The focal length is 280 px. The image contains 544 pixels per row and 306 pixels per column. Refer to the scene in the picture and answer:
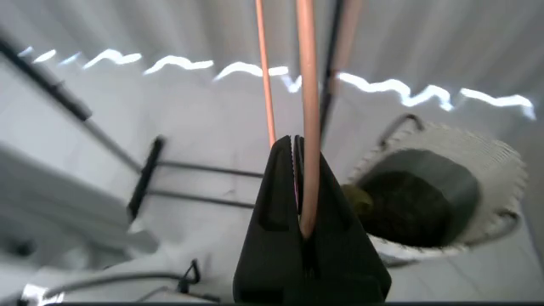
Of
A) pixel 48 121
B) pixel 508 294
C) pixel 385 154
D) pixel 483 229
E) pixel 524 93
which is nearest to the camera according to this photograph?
pixel 483 229

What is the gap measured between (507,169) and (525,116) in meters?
0.797

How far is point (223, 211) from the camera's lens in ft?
3.857

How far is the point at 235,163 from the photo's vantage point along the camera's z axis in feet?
4.186

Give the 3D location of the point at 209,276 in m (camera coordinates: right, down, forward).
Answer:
(-0.232, 0.472, 1.062)

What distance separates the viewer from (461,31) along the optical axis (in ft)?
3.351

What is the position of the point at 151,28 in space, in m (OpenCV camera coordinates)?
(-0.606, -0.649, 1.405)

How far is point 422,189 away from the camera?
1.039m

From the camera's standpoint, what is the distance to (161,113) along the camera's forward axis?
4.712ft

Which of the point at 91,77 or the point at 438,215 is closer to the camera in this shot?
the point at 438,215

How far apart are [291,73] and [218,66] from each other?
400 millimetres

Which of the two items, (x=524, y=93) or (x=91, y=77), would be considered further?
(x=91, y=77)

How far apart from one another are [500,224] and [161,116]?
140.5cm

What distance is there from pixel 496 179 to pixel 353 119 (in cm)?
66.5

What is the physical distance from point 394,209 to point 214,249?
74.8cm

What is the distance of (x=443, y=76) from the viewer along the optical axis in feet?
4.118

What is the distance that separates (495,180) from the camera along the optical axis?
792 millimetres

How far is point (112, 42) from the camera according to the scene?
60.73 inches

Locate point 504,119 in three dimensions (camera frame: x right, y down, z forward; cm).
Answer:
(113.0, -17.0, 130.5)

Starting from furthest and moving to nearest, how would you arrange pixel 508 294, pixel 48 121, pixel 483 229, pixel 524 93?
pixel 48 121
pixel 524 93
pixel 508 294
pixel 483 229

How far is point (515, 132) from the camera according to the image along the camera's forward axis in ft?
3.935

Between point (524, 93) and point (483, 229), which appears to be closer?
point (483, 229)

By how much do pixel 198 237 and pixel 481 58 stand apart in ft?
4.500
